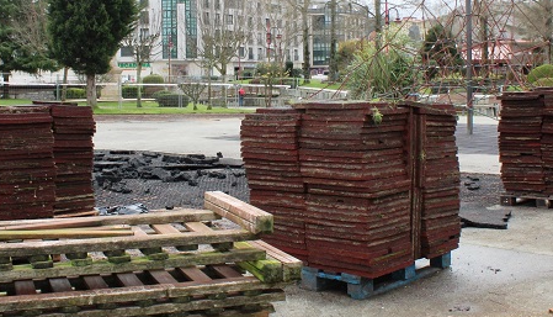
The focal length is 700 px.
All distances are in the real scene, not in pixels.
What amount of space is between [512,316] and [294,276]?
2026 millimetres

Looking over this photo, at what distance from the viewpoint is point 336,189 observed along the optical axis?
6.27 metres

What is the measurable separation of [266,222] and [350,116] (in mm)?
1613

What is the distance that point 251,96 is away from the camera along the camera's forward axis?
47.1 meters

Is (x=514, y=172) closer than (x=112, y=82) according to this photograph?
Yes

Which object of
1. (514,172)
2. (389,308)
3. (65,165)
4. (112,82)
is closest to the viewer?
(389,308)

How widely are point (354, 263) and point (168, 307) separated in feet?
6.97

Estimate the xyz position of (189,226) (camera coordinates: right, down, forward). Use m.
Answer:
(-0.67, 0.51, 5.33)

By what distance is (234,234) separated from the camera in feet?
16.4

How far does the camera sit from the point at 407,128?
261 inches

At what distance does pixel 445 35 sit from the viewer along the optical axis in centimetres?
1285

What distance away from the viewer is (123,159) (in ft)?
53.4

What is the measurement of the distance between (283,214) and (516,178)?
5963 millimetres

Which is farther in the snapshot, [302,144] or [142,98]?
[142,98]

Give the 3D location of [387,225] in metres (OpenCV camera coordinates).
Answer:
(0.97, 0.58, 6.33)

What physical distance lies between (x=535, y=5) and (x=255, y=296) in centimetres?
4843

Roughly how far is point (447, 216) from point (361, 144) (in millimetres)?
1555

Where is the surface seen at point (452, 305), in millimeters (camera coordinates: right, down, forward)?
(1486, 1237, 6164)

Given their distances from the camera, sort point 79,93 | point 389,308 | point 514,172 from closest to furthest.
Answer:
point 389,308
point 514,172
point 79,93

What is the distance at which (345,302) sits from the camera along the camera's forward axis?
6.20 meters

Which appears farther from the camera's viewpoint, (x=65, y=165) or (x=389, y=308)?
(x=65, y=165)

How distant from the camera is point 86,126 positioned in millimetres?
8130

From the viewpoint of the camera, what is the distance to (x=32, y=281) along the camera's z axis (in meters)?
4.70
